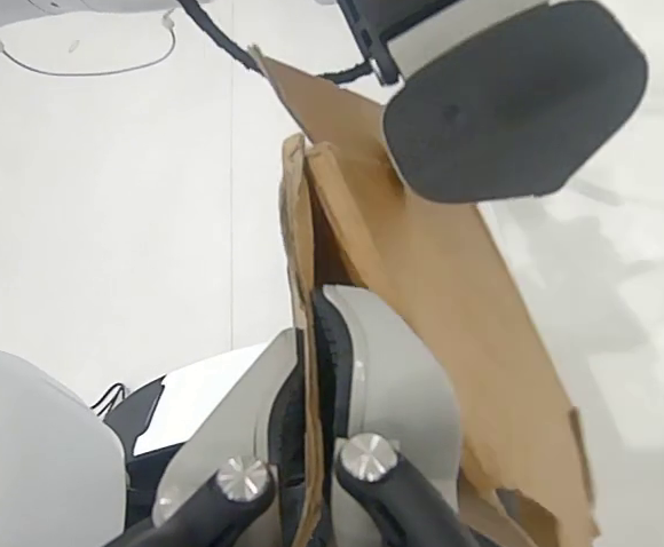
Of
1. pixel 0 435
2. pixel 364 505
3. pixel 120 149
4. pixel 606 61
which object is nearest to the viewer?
pixel 364 505

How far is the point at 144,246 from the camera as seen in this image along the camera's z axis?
1678 millimetres

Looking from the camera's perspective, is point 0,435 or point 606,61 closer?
point 606,61

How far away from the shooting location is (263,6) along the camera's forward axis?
6.204 ft

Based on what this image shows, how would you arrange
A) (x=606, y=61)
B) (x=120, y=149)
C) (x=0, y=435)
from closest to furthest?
1. (x=606, y=61)
2. (x=0, y=435)
3. (x=120, y=149)

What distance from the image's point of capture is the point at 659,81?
13.46 inches

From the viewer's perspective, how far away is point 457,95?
133 mm

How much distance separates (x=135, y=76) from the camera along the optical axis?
2.211 m

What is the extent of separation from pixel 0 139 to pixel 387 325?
10.293 ft

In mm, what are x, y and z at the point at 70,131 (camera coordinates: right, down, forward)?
(-1081, -603, 2311)

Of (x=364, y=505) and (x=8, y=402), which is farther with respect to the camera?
(x=8, y=402)

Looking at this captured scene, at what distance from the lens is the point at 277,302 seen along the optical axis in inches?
50.55

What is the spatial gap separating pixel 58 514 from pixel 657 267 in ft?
1.201

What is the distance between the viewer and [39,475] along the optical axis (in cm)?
30.6

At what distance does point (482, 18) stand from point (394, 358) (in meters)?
0.090

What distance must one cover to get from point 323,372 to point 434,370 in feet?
0.070

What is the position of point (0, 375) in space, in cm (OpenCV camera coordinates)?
(-20.3, 6.3, 32.2)

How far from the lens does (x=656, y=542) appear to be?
0.243 meters

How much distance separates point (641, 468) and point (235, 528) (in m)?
0.251

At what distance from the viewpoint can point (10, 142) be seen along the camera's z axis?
8.559ft

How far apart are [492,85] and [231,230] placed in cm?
139.6

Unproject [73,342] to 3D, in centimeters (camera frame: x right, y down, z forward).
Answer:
(-79.0, 21.8, 166.4)
